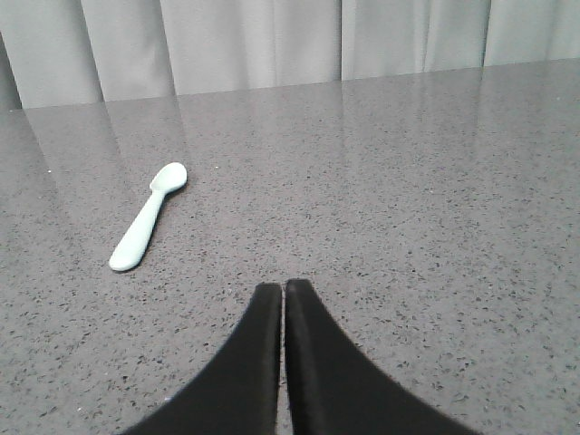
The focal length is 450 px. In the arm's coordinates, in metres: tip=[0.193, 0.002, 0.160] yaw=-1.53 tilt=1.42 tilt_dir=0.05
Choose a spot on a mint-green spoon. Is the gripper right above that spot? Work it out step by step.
Mint-green spoon: pixel (148, 215)
Going straight down, the gripper lands: below the picture
Gap right in the picture ≈ -0.108 m
Gap up in the picture ≈ 0.220 m
Picture right, in the arm's axes = (cos(yaw), sin(yaw)) = (cos(-1.53), sin(-1.53)) = (0.041, -0.999)
Picture up, in the arm's axes = (-sin(yaw), cos(yaw)) = (0.999, 0.041)
Move = gap right * picture right + gap up * picture up = -0.108 * (0.041, -0.999) + 0.220 * (0.999, 0.041) = (0.215, 0.117) m
Target = tip + move = (0.193, 0.002) + (0.215, 0.117) = (0.408, 0.119) m
Distance to move = sqrt(0.215^2 + 0.117^2) = 0.245 m
Lined up (within 0.02 m)? 0.245 >= 0.02, so no
